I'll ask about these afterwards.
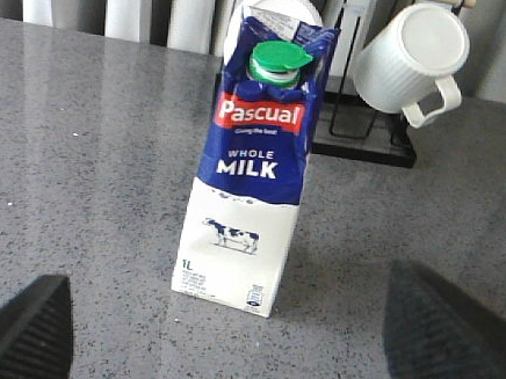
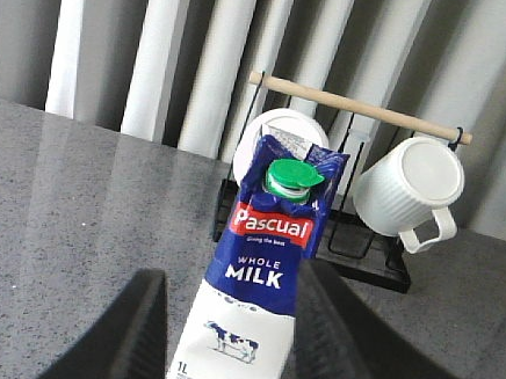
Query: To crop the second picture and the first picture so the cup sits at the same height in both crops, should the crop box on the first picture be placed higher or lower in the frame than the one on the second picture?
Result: Higher.
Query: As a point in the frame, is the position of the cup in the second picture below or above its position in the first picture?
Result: Below.
